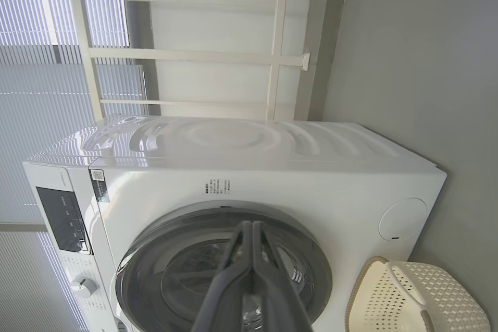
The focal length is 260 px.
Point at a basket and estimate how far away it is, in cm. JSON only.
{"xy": [452, 318], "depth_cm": 38.8}
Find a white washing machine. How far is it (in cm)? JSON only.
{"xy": [275, 172], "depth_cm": 45.5}
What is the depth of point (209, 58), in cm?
102.6
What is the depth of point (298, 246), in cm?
48.2
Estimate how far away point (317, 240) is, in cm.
53.3
